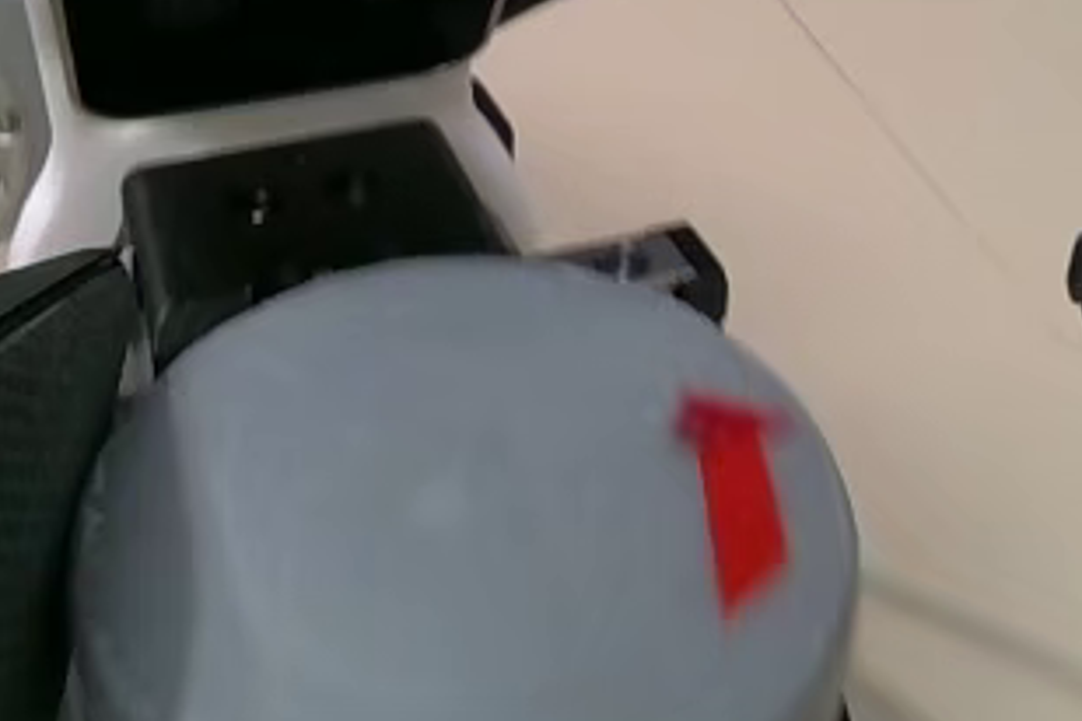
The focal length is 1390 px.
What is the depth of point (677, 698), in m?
0.068
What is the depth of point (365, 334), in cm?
9.0
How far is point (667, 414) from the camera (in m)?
0.083
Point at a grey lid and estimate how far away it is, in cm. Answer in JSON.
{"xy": [407, 642], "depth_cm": 7.1}
